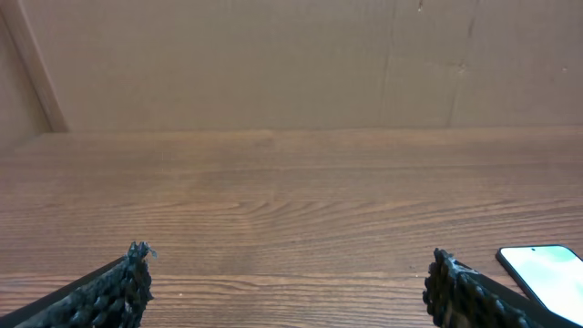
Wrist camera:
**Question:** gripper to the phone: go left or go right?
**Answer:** right

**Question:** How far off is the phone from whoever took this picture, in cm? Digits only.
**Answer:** 29.1

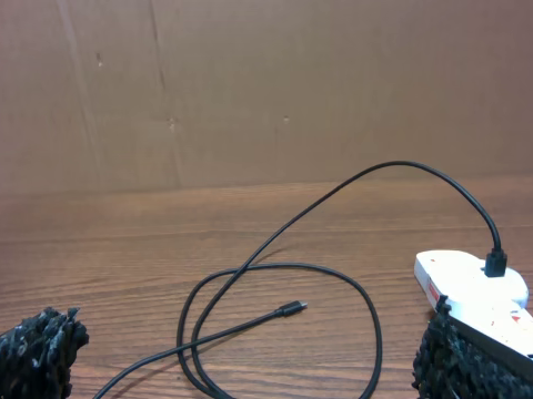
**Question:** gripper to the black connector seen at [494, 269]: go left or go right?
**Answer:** right

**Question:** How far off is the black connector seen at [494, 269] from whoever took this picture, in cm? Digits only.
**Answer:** 28.9

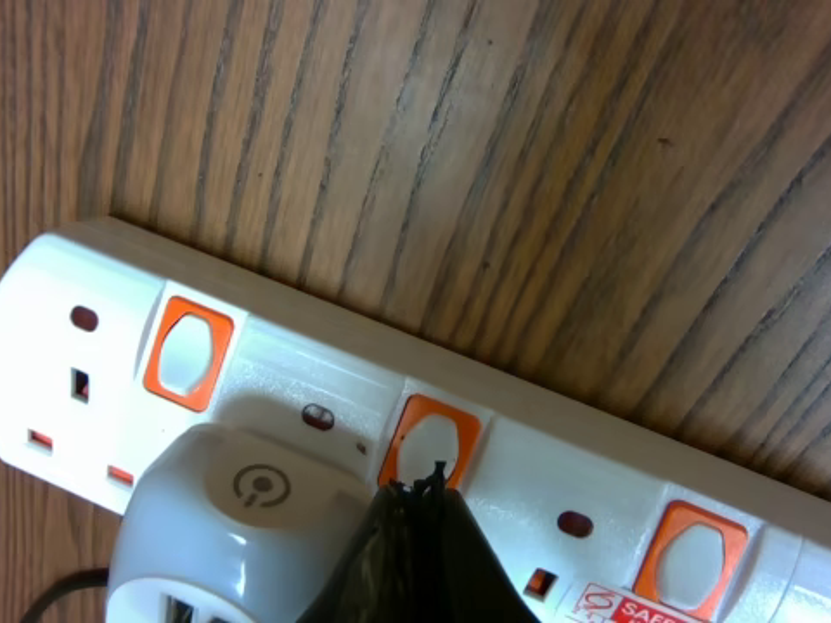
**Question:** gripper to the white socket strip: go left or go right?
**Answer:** left

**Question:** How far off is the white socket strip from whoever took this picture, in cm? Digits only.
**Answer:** 12.9

